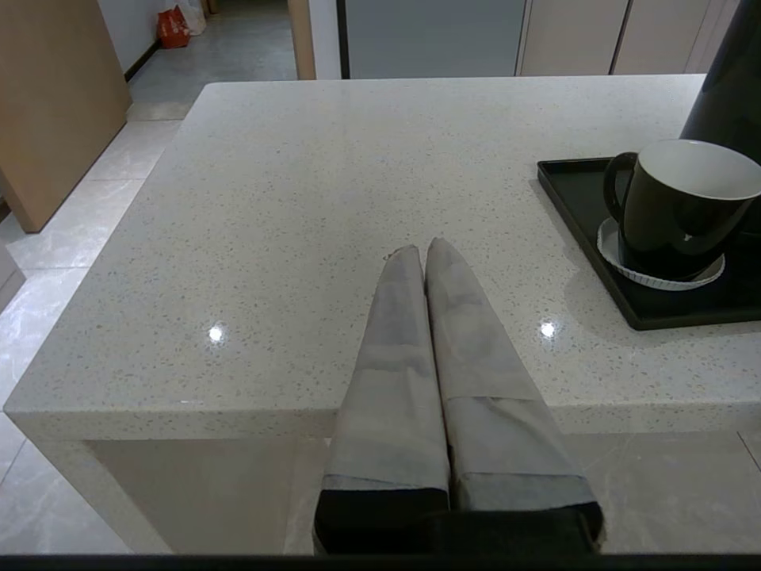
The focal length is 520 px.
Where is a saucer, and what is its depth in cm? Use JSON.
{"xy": [609, 247], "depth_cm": 44.7}
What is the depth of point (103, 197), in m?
1.87
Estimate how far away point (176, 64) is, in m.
2.89
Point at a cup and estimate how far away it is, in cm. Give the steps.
Pixel: (697, 183)
Edge pixels: (627, 265), (709, 143)
Apparent size = sqrt((709 - 627)^2 + (265 - 143)^2) = 147 px
Physical size: about 11.5 cm
Distance from the camera = focal length * physical size / apparent size = 520 * 11.5 / 147 = 40.7 cm
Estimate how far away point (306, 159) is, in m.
0.59
